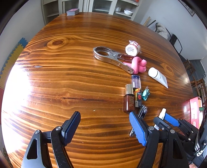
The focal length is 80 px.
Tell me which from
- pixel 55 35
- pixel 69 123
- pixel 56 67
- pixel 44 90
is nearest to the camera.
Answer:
pixel 69 123

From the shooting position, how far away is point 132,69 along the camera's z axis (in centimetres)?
17.7

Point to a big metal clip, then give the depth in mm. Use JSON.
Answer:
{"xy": [111, 58], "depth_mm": 178}

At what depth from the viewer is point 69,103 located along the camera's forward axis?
0.479 ft

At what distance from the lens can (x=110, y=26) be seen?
284mm

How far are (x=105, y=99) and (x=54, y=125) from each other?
0.119 m

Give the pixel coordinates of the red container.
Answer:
(193, 110)

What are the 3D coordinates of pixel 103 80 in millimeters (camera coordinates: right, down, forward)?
(-2, -23, 177)

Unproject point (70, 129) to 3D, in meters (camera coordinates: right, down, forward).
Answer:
(-0.039, 0.044, 0.077)

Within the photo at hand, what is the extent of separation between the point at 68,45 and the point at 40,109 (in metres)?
0.193

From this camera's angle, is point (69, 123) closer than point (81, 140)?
Yes

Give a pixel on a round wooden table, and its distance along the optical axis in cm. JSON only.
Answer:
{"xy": [64, 77], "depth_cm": 16.2}

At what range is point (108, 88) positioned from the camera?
0.173 meters

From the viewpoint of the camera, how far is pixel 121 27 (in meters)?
0.300

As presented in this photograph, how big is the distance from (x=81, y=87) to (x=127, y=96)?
95 mm

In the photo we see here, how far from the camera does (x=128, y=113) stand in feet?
0.530

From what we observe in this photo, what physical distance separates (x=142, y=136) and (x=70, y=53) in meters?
0.232

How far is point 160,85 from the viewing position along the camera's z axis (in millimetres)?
211

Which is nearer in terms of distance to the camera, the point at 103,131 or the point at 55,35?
the point at 103,131

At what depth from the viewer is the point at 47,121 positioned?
0.123 metres
